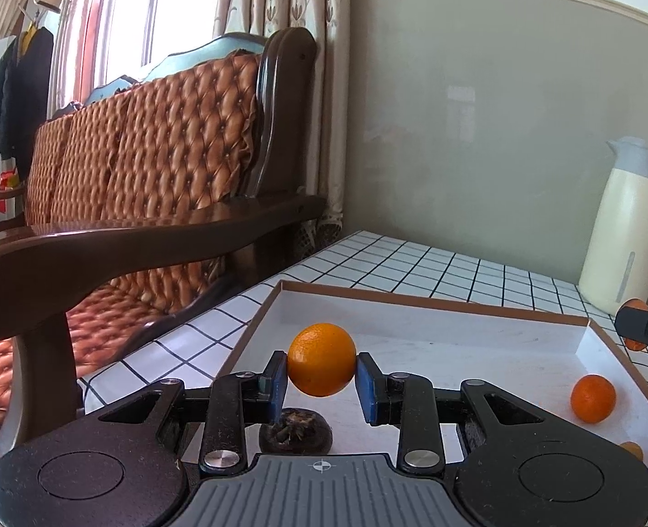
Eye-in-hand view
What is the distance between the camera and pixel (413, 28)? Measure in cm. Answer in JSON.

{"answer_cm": 52.9}

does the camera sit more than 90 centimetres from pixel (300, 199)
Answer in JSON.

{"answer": false}

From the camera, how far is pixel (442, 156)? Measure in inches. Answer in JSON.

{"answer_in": 23.0}

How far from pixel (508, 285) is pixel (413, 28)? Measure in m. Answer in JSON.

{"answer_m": 0.504}

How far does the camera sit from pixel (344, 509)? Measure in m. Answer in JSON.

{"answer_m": 0.046}

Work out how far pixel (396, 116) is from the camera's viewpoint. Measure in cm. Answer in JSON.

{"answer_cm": 60.4}

